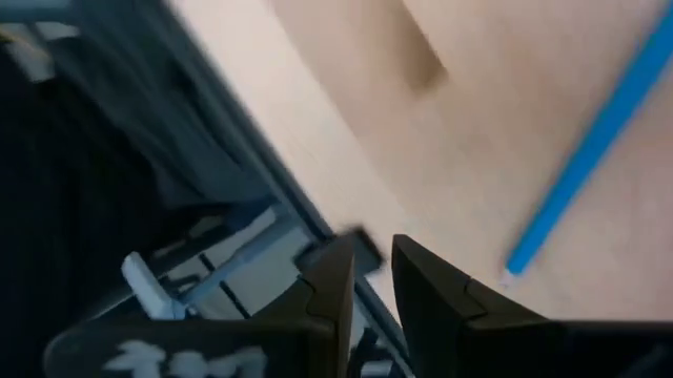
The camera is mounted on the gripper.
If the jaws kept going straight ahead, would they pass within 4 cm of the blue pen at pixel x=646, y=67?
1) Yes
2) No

2

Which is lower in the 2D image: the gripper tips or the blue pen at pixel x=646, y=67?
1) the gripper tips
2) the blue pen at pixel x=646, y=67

1

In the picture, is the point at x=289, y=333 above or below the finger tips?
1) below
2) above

1

